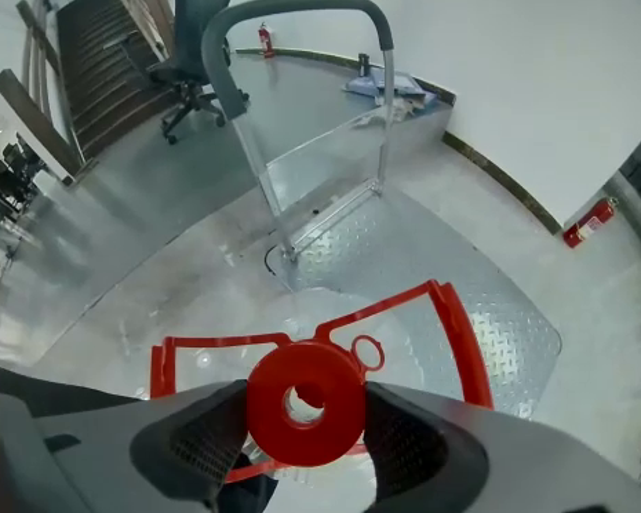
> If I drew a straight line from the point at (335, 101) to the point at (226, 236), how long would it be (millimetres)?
1104 mm.
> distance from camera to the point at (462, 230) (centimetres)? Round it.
97 cm.
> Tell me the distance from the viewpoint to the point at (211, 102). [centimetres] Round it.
126 cm.
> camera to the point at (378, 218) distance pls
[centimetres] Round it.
80 cm.
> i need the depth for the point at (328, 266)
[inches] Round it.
28 in.
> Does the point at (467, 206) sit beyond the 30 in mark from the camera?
Yes.
